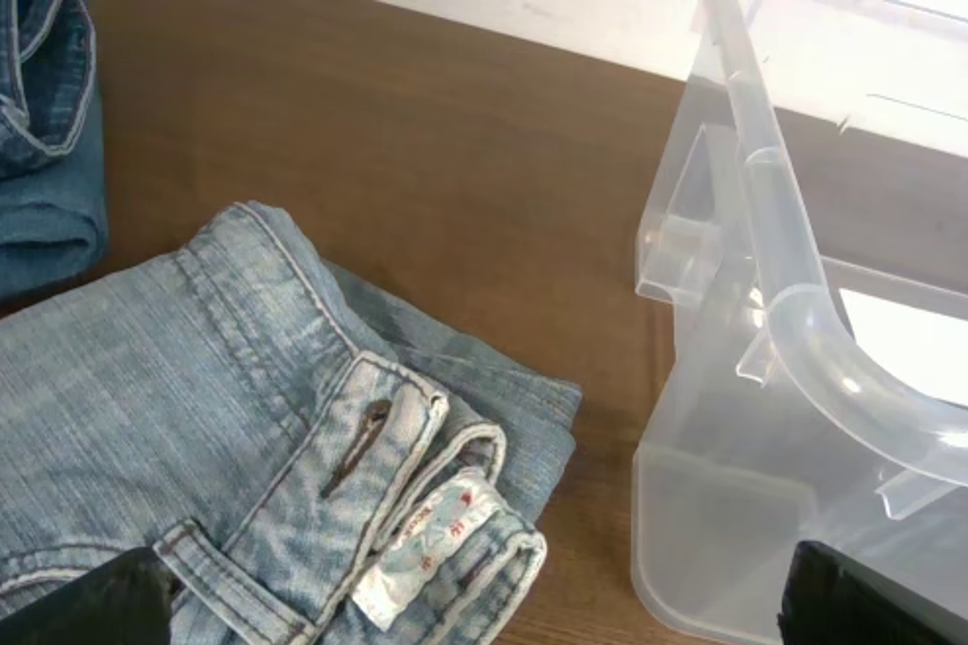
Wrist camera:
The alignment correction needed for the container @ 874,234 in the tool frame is 9.0 inches right and 1.1 inches down.
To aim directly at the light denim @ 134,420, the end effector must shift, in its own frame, down.
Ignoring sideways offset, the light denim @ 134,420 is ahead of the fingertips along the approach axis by 3.6 inches.
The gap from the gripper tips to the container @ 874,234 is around 14.6 inches.
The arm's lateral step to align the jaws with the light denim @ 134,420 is 4.1 inches left.
